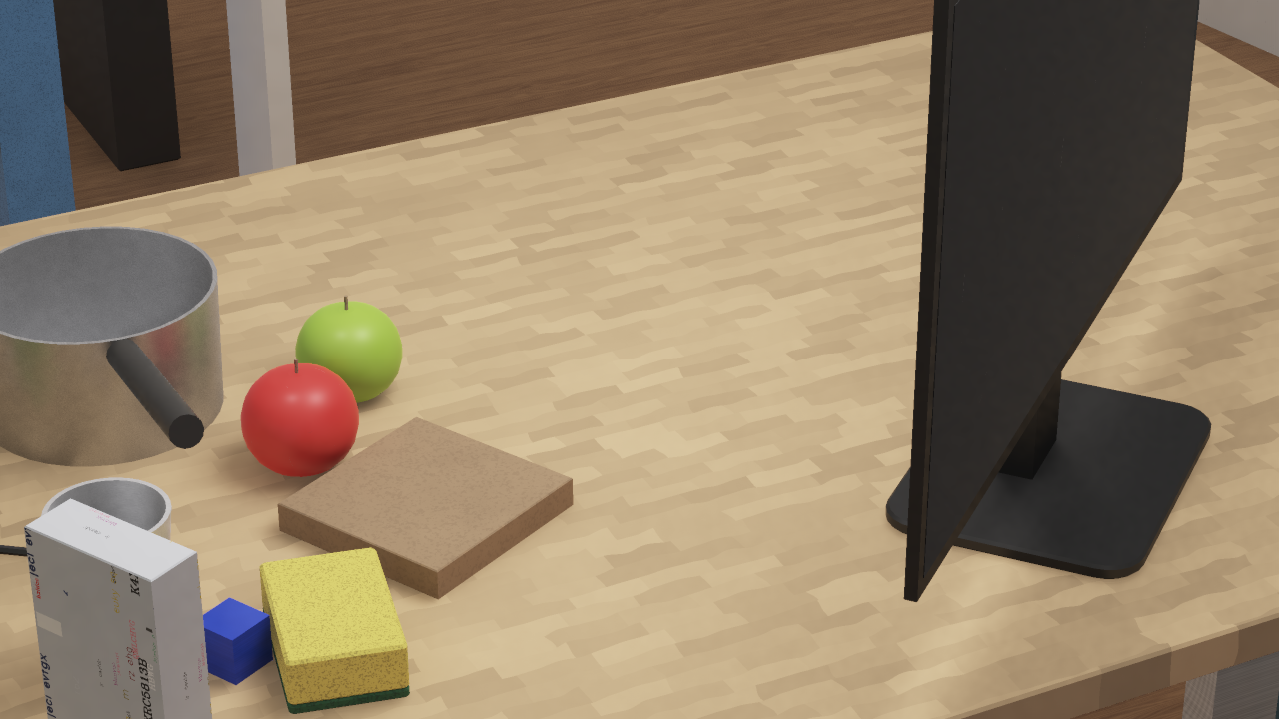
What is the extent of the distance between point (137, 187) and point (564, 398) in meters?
2.576

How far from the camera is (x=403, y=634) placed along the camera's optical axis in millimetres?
1714

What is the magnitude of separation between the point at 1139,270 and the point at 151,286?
0.730 m

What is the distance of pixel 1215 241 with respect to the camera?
223.1cm

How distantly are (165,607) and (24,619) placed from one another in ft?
0.985

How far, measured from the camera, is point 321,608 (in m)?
1.735

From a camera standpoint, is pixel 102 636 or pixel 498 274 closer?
pixel 102 636

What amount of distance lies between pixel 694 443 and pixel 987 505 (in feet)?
0.688

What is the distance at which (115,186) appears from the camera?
448.4 cm

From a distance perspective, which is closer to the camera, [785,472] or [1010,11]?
[1010,11]

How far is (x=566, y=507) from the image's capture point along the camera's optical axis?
189.7 cm

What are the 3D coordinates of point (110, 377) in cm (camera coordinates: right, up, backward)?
(-34.6, -1.2, -191.5)

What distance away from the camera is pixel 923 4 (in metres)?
5.108

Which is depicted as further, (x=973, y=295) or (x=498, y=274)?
(x=498, y=274)

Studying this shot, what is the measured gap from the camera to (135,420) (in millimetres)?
1938

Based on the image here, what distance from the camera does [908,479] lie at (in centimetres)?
191.1

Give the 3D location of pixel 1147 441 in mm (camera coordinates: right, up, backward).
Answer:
(339, -55, -1953)

